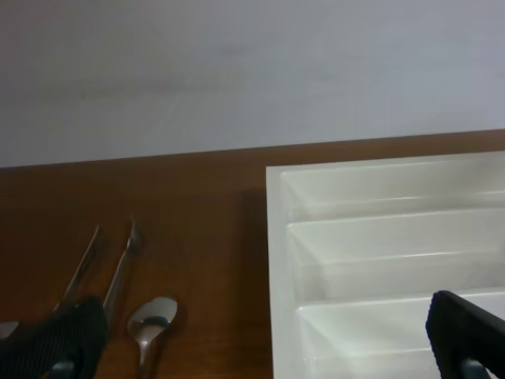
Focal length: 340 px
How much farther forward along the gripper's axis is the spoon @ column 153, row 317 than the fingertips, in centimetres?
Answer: 15.3 centimetres
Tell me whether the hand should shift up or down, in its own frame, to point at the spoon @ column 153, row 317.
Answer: down
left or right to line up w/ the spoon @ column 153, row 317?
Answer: left
